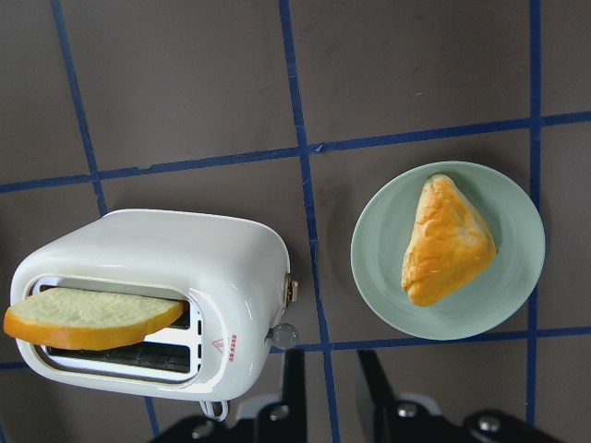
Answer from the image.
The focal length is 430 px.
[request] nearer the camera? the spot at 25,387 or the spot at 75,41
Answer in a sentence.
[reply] I'd say the spot at 75,41.
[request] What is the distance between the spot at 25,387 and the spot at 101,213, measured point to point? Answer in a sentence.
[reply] It's about 29.1 cm.
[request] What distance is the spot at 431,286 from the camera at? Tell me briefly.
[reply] Maybe 45.5 cm.
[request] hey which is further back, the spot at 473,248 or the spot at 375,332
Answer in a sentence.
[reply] I'd go with the spot at 375,332.
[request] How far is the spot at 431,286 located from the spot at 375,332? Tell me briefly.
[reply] Estimated: 10.1 cm.
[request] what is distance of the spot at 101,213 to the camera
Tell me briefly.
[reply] About 51.3 cm.
